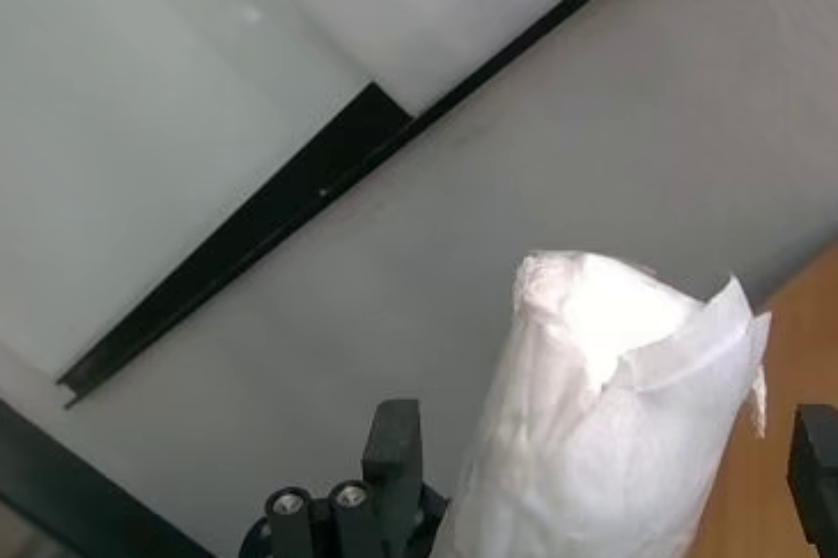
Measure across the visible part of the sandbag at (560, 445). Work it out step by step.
Physical span ~ 4.2 cm
Opposite edges: (480, 417), (707, 498)
Apparent span = sqrt((707 - 480)**2 + (498 - 417)**2) = 241 px
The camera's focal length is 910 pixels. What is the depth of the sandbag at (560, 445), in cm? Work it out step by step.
Depth = focal length * physical span / apparent span = 910 * 4.2 / 241 = 15.9 cm
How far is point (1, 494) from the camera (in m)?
2.126
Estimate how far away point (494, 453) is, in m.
0.156
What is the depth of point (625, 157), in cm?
71.0
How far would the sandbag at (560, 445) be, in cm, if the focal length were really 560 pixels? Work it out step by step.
Depth = focal length * physical span / apparent span = 560 * 4.2 / 241 = 9.8 cm
